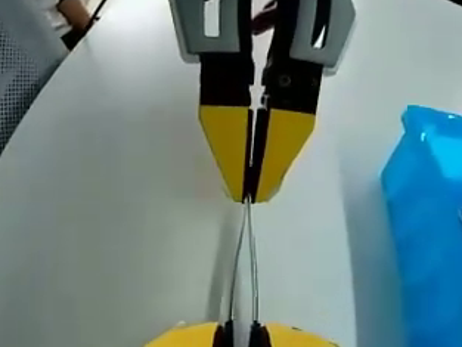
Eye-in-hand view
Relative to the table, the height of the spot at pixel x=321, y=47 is 0.080 m.
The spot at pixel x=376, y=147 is 0.000 m above the table.
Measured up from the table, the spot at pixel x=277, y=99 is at 0.060 m.
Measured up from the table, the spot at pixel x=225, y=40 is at 0.080 m.
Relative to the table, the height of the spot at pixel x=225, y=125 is 0.051 m.
